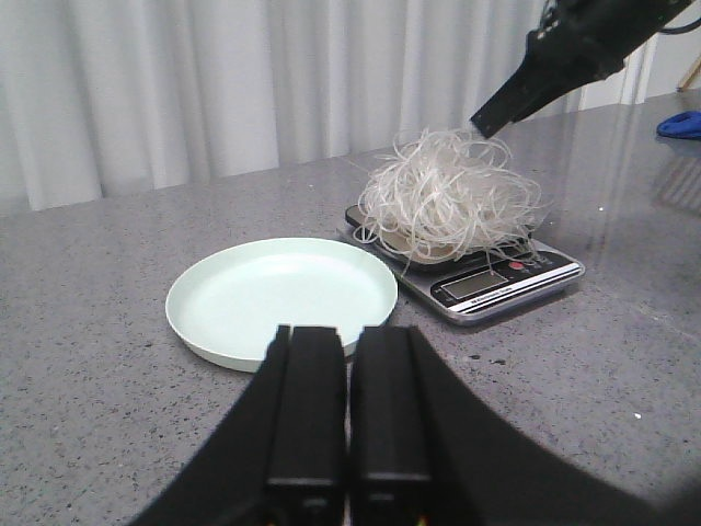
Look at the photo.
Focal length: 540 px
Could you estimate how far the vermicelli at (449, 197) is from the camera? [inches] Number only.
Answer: 16.9
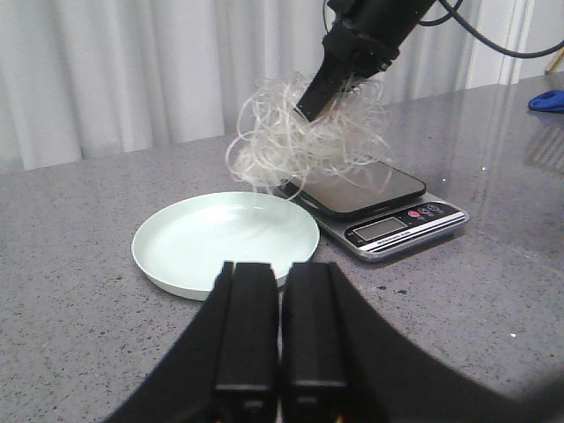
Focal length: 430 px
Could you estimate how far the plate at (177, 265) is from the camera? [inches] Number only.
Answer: 16.3
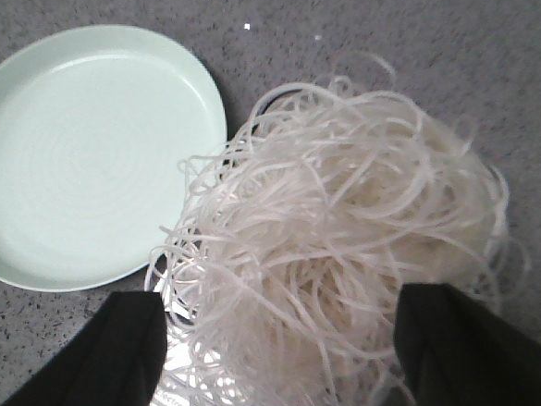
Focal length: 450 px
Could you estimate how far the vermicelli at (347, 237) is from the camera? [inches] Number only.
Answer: 7.0
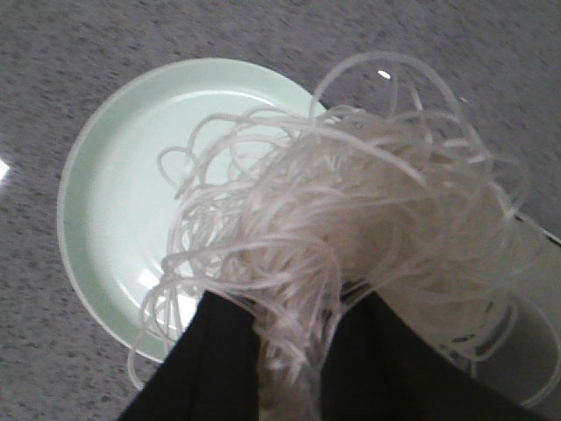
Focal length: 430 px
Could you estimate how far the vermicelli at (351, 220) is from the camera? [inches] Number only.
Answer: 5.0
